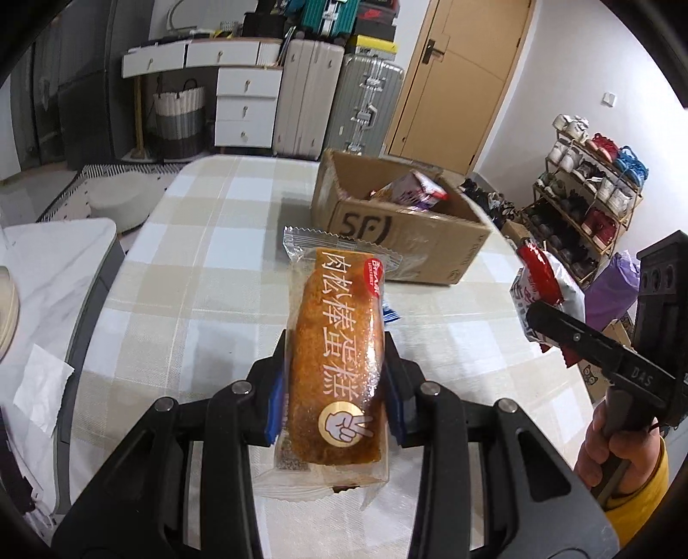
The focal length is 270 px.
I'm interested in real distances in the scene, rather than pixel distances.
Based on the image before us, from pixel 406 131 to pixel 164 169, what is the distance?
2034 mm

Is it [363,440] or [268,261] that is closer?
[363,440]

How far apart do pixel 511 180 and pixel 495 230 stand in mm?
2116

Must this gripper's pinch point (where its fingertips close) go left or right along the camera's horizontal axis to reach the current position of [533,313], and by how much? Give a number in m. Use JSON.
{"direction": "right", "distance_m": 0.152}

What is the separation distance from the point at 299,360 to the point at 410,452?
8.57 inches

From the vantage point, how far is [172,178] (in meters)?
1.35

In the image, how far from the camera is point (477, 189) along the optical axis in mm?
2067

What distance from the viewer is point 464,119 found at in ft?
6.78

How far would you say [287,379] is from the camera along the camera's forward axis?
9.3 centimetres

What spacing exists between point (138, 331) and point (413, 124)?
2496mm

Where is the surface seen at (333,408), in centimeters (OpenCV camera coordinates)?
(-0.2, 4.8, 8.3)

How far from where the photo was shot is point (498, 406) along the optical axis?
61mm

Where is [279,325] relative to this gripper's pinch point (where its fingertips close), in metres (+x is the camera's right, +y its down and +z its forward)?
(-0.067, 0.029, 0.161)

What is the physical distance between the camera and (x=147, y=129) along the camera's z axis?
1.40 meters

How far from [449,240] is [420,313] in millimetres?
108

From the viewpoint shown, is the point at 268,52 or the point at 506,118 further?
the point at 506,118

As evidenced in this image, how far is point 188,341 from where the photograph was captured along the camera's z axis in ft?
0.81

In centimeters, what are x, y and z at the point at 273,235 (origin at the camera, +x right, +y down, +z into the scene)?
(-9.9, -5.2, 39.4)

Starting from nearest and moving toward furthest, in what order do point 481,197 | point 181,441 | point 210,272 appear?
1. point 181,441
2. point 210,272
3. point 481,197

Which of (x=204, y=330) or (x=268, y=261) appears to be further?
(x=268, y=261)

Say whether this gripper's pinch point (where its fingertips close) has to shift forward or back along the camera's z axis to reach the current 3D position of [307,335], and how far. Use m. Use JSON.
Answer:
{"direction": "back", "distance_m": 0.031}

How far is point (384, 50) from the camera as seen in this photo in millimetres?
1259

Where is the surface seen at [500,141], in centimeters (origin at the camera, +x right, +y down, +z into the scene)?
(172.0, -136.1, 218.3)

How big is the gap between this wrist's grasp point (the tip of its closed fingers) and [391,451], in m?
0.18

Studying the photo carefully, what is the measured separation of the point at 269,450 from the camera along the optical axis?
194mm

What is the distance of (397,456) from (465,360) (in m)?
0.16

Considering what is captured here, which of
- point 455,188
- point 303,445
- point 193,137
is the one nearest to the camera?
point 303,445
